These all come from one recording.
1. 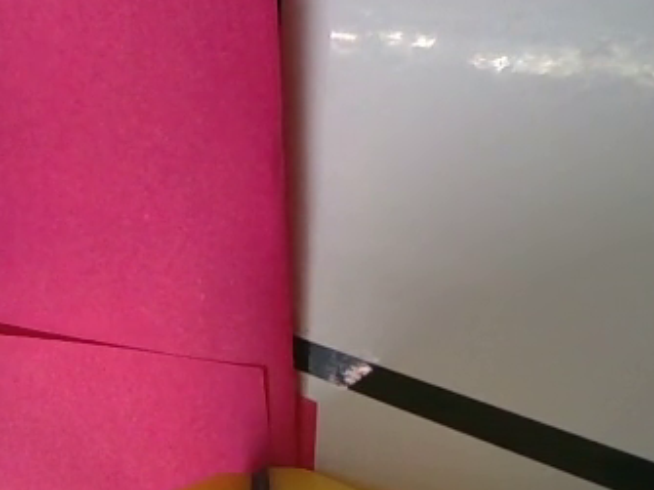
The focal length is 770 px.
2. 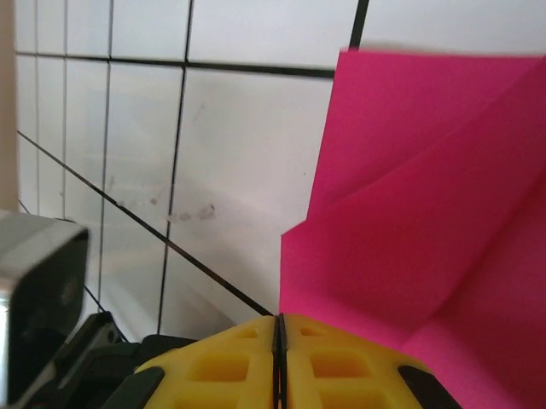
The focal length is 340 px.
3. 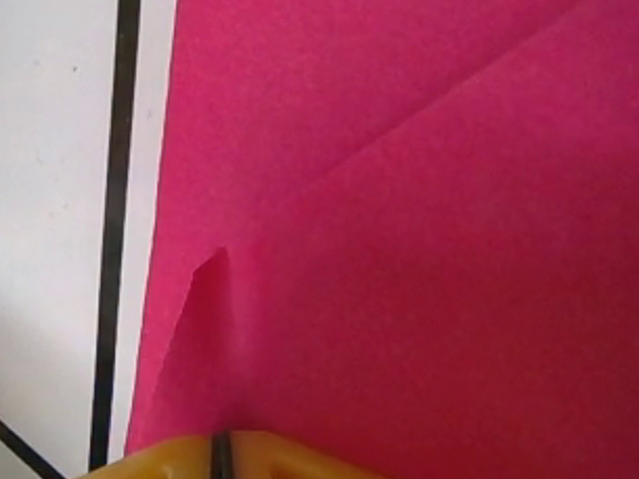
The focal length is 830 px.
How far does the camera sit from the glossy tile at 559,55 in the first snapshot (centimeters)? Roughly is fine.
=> 7 centimetres
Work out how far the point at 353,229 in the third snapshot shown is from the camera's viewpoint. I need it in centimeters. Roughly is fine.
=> 8 centimetres
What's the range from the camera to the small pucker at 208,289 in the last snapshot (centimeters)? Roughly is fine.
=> 9 centimetres
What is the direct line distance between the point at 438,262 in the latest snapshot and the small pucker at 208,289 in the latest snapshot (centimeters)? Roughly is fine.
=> 3 centimetres
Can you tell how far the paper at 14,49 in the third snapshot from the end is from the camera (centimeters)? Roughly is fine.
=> 9 centimetres
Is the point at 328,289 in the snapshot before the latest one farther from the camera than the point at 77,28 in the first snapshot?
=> Yes
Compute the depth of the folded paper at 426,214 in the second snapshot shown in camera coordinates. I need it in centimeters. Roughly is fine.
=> 9 centimetres
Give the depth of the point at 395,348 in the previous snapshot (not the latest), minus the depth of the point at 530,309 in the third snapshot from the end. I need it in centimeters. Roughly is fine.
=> 3 centimetres
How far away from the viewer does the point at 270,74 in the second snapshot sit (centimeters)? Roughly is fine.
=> 13 centimetres
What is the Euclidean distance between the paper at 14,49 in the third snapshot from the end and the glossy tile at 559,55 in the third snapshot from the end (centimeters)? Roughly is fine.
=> 6 centimetres
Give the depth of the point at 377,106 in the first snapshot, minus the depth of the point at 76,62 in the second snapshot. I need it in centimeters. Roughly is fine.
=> -21 centimetres
